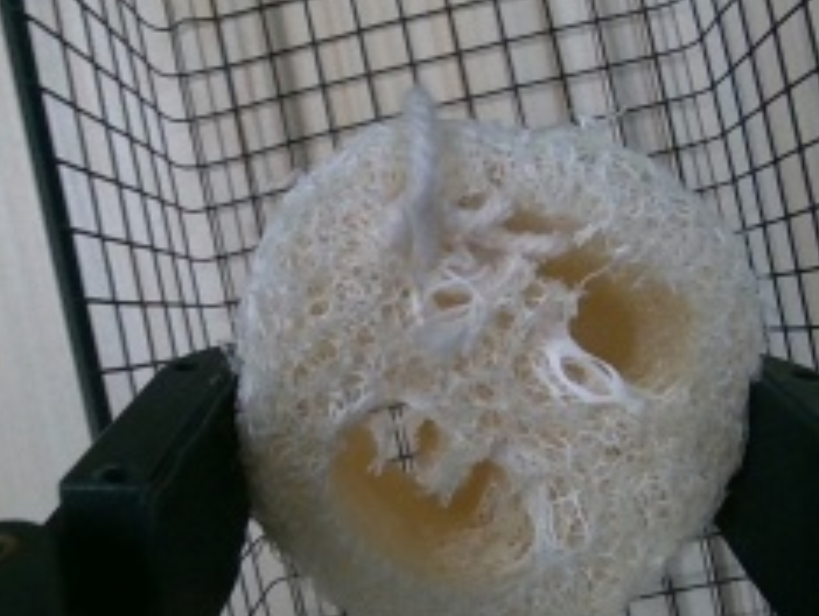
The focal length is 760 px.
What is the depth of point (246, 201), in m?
0.213
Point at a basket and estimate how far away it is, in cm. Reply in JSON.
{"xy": [222, 40], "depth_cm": 21.2}
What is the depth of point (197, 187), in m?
0.214
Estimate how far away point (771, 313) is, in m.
0.206
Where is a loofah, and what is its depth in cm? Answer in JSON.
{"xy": [498, 313], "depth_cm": 8.0}
